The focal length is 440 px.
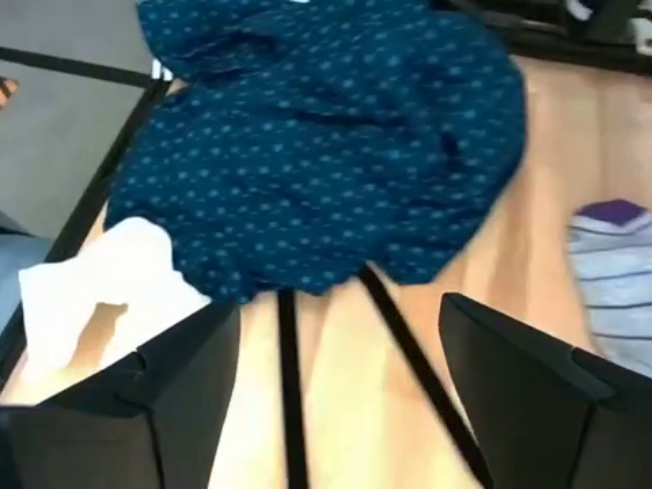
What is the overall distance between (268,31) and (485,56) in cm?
16.3

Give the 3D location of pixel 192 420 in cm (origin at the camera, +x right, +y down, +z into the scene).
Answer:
(-2.2, 2.9, 7.3)

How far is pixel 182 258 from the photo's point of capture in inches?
10.84

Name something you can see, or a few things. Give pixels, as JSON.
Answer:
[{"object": "thin black hanger", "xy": [283, 367]}]

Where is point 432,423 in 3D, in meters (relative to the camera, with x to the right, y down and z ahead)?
(0.064, 0.107, 0.267)

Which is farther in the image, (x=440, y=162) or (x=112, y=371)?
(x=440, y=162)

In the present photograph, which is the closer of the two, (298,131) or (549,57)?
(298,131)

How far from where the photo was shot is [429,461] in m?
0.26

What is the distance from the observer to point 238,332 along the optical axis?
103 millimetres

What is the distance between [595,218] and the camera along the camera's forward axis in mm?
329

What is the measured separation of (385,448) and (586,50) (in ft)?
1.22

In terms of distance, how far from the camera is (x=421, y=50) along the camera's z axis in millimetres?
268

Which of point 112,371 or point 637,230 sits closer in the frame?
point 112,371

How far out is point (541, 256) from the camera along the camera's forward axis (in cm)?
31.8

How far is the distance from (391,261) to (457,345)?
20.9 cm

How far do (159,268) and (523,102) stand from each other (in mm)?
255

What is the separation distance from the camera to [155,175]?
1.014ft

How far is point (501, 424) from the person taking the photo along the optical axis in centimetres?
8.1
